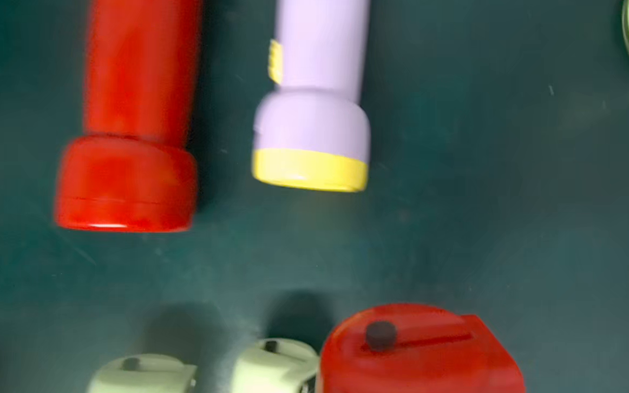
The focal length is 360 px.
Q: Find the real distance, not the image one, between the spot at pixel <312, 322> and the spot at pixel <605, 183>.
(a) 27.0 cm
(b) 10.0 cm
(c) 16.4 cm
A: (c) 16.4 cm
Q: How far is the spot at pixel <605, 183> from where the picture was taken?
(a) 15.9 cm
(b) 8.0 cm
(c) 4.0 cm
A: (a) 15.9 cm
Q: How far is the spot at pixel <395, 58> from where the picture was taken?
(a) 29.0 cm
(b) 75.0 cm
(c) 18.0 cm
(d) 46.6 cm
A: (c) 18.0 cm
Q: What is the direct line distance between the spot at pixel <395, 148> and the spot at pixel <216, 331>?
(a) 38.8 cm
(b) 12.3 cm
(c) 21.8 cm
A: (b) 12.3 cm
